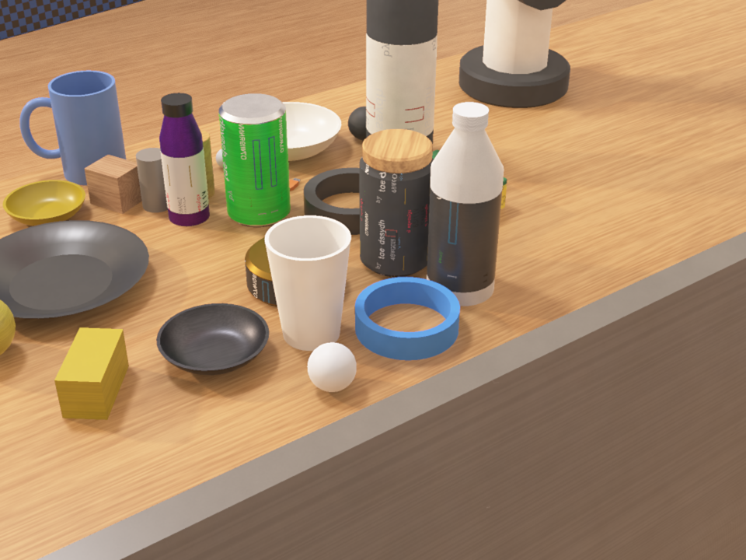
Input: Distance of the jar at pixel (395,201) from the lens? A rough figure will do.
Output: The camera is separated from the jar at pixel (395,201) by 934 mm.
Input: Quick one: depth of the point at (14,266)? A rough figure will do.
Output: The camera sees the point at (14,266) at a depth of 987 mm.
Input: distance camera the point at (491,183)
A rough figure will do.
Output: In this image, the depth of the point at (491,183) is roughly 883 mm.
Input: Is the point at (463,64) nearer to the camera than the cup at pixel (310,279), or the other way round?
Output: Measured from the camera, the closer of the cup at pixel (310,279) and the point at (463,64) is the cup at pixel (310,279).
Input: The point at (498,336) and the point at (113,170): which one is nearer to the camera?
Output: Measured from the camera, the closer of the point at (498,336) and the point at (113,170) is the point at (498,336).
